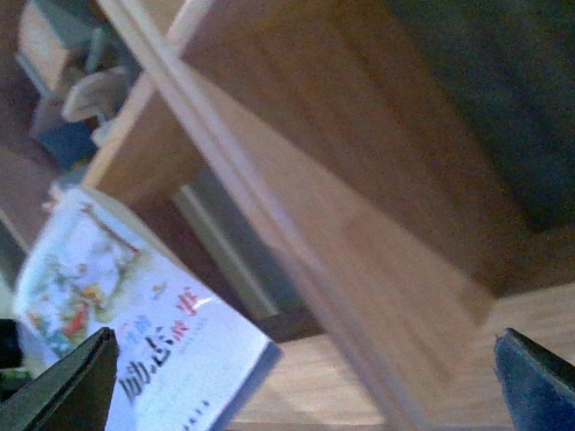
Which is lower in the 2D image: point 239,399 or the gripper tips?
Point 239,399
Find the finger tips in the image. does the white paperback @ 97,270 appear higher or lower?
Higher
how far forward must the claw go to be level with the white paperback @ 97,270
19.6 cm
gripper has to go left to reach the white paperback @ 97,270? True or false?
True
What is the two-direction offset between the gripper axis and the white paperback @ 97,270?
Left 12.7 cm and down 11.1 cm
